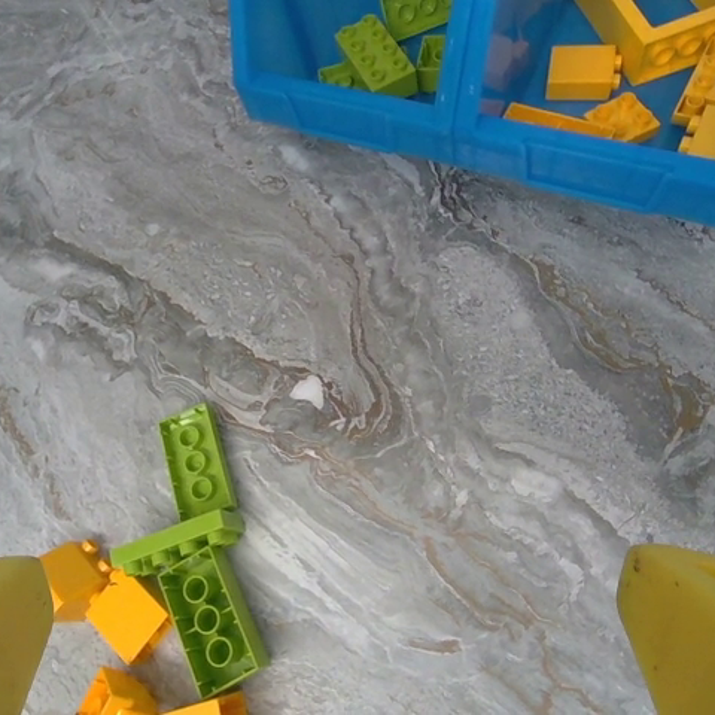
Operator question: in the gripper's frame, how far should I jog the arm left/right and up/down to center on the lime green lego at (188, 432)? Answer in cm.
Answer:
Shift 8.2 cm to the left and 11.3 cm down.
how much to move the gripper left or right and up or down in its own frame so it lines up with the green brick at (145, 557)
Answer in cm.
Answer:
Aligning the claw with the green brick at (145, 557) in gripper coordinates takes 9.5 cm to the left and 14.8 cm down.
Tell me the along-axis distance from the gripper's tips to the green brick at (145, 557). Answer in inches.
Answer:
6.2 in in the pointing direction.
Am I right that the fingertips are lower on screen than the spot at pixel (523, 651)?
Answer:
No.
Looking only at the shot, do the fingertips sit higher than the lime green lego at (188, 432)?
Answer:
No.
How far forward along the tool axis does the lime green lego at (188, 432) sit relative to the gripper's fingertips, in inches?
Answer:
Still 8.7 in.
